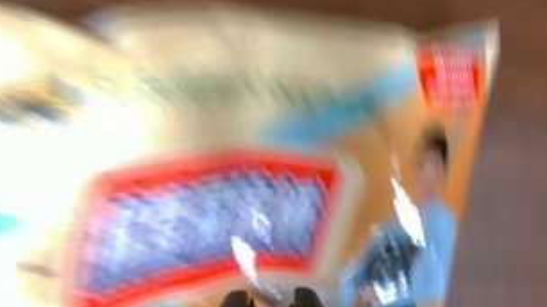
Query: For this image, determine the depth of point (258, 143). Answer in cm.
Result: 18.9 cm
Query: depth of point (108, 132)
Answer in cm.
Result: 16.8 cm
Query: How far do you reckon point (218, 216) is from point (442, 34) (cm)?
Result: 11.5 cm
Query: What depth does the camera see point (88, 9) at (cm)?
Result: 16.8 cm
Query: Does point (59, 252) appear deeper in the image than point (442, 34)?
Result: no
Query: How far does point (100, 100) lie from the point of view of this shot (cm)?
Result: 16.5 cm
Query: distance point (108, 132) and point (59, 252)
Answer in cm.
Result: 3.8 cm
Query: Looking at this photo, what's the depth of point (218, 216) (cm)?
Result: 18.9 cm
